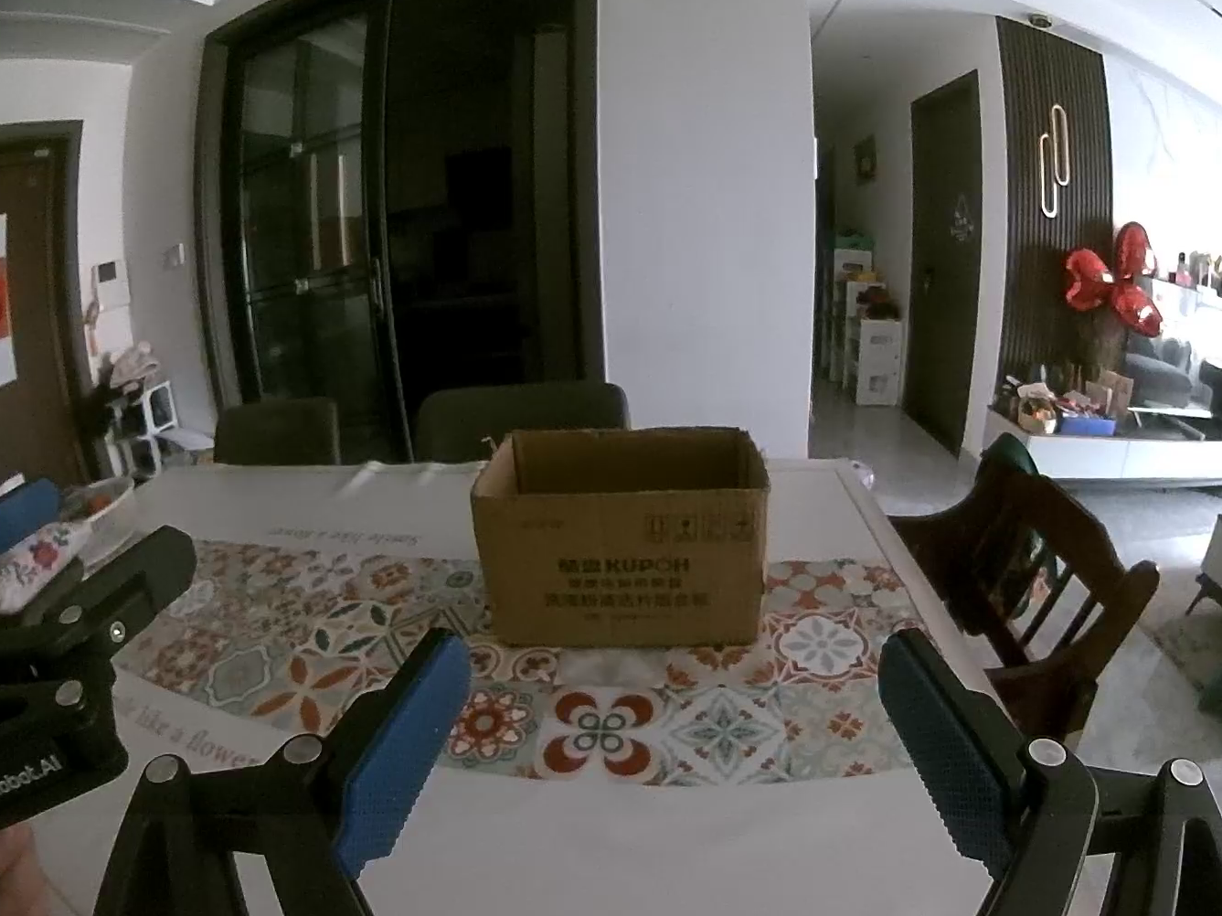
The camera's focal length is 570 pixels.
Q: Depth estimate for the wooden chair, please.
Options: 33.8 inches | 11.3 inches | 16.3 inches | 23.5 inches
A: 23.5 inches
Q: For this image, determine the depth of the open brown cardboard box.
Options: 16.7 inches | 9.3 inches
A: 16.7 inches
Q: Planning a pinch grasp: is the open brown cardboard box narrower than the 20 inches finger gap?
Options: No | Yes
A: Yes
